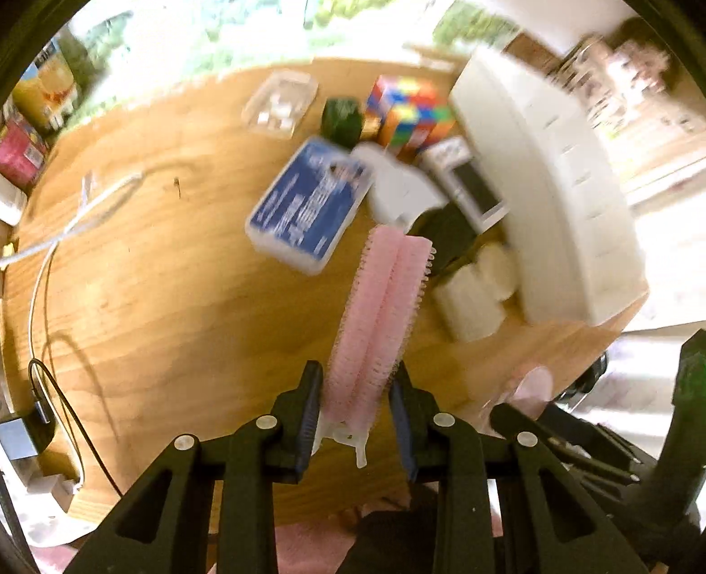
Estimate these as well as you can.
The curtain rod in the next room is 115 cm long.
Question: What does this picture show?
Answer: It shows a black gripper holding a long pink bristly object over a wooden table with assorted small items on it.

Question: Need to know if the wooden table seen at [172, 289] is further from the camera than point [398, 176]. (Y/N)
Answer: N

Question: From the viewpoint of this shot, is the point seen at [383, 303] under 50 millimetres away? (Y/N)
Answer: N

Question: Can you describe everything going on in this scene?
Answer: A black two-fingered gripper holds a long pink object with bristly edges above a wooden table. On the table are a clear-lidded container with a blue label, colourful puzzle cubes, a white open bin lying on its side and various small items. Cables run along the left side, and some packages sit at the upper left.

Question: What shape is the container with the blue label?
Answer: Rectangular with rounded corners.

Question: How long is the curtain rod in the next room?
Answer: The curtain rod in the next room is 115 cm long.

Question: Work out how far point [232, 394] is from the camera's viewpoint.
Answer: 158 millimetres

